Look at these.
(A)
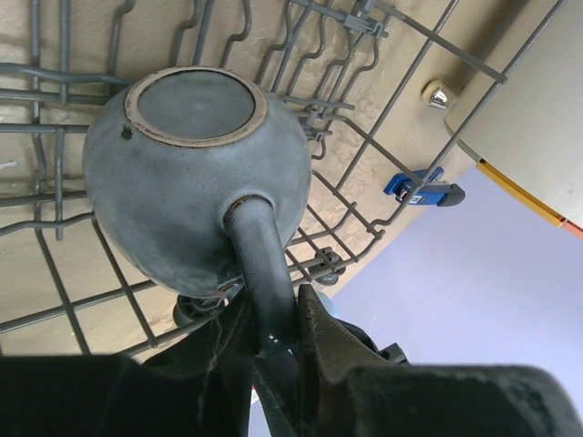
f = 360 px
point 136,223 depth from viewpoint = 12.3cm.
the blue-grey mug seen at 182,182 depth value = 11.9cm.
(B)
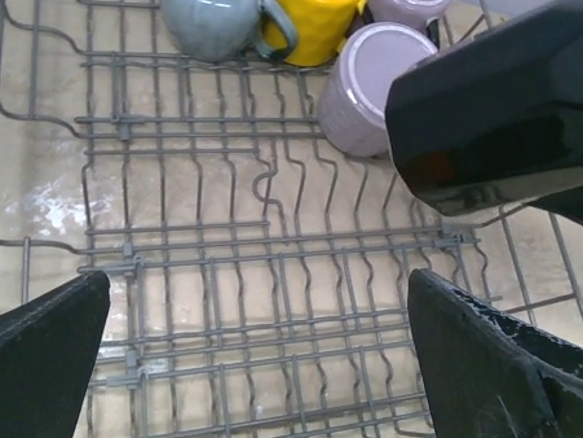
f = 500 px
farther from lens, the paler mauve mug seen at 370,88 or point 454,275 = Point 454,275.
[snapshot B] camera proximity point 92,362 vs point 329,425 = Point 92,362.
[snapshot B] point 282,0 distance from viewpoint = 43.2cm.
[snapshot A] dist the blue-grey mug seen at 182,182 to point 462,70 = 34.9cm.
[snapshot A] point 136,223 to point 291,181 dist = 5.9cm.
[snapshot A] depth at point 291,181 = 14.2cm.
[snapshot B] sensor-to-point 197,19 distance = 40.6cm.
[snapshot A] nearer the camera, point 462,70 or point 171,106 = Point 171,106.
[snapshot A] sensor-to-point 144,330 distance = 18.4cm.
